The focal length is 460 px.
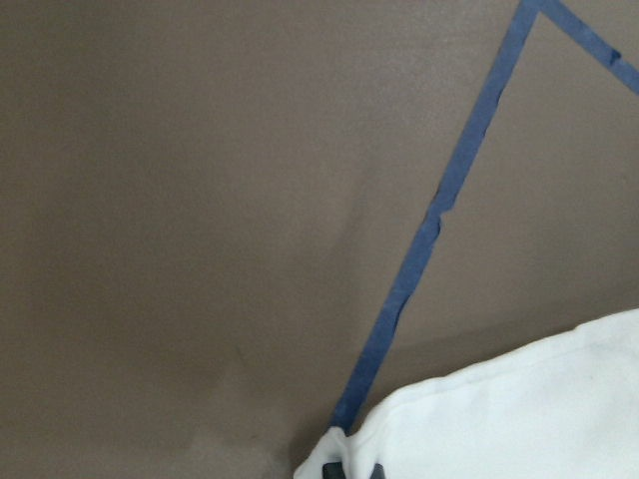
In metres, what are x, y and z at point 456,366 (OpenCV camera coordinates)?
(0.054, 0.050, 0.185)

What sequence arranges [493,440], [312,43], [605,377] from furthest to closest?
1. [605,377]
2. [493,440]
3. [312,43]

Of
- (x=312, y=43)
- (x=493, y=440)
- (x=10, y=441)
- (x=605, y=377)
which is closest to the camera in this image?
(x=10, y=441)

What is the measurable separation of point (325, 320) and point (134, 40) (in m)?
0.111

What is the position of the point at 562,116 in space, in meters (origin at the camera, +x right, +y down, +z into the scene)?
(0.103, -0.054, 0.197)

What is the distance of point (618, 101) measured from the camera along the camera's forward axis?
208 millimetres

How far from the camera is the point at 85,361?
145mm

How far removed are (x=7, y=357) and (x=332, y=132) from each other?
12.5 centimetres

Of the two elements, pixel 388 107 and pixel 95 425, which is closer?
pixel 95 425

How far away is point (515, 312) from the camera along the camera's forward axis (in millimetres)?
192

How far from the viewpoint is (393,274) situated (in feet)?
0.571

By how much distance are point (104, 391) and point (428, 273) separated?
12.0 cm

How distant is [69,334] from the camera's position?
14.3cm

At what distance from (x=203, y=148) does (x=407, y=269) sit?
0.282ft

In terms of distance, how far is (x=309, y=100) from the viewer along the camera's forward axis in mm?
161

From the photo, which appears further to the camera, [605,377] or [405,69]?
[605,377]

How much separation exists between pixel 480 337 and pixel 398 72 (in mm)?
108

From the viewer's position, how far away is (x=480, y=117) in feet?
0.614

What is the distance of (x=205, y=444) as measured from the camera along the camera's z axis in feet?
0.512

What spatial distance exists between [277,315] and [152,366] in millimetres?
43

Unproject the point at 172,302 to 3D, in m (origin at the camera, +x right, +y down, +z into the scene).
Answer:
(-0.048, 0.020, 0.151)

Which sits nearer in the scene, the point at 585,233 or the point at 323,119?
the point at 323,119

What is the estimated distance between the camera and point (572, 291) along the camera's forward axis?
0.665 ft
